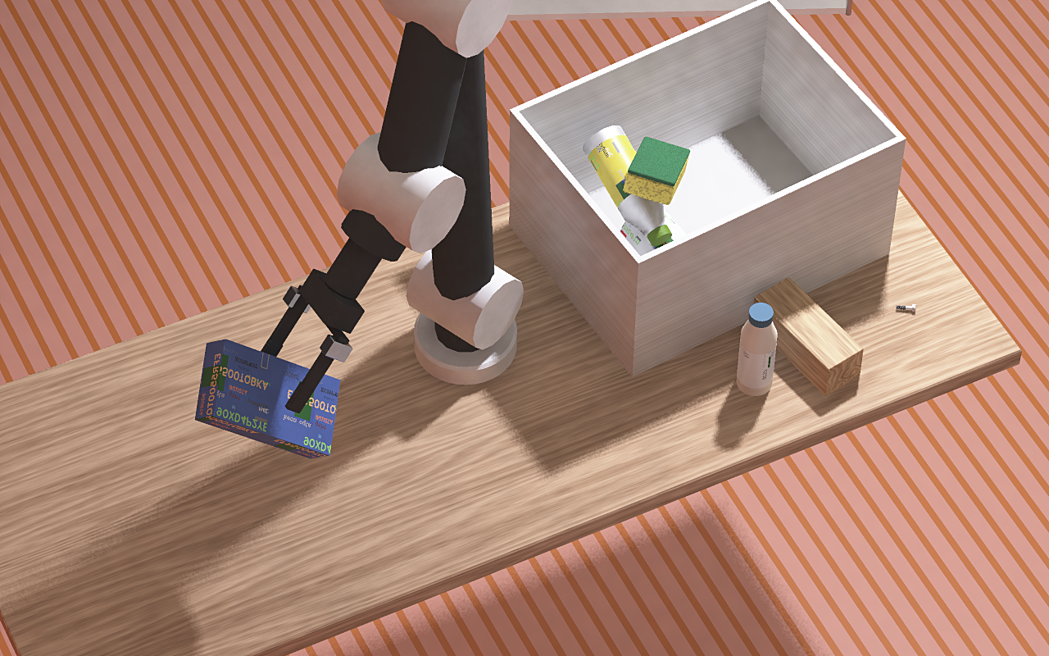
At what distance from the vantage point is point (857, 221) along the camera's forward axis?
13.468ft

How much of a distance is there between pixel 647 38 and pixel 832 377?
1.754 meters

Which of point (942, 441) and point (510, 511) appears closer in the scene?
point (510, 511)

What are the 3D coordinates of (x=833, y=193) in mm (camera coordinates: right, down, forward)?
(388, -168, 4029)

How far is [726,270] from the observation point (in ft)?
13.171

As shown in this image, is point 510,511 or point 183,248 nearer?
point 510,511

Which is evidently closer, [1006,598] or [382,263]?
[382,263]

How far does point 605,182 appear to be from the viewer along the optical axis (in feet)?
13.495

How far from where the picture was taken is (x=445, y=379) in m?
4.050

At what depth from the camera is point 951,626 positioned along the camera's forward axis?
4877 mm

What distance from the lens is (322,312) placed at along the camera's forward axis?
3673mm

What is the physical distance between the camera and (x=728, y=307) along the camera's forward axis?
407.6 cm

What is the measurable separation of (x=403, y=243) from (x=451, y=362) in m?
0.422

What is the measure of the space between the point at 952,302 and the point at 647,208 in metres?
0.419

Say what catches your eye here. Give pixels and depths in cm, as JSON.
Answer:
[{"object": "sponge", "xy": [656, 170], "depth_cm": 403.5}]

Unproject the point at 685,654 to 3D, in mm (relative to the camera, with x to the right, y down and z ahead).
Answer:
(243, 492, 4841)

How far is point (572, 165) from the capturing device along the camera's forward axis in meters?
4.199

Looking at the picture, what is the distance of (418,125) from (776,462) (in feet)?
5.331
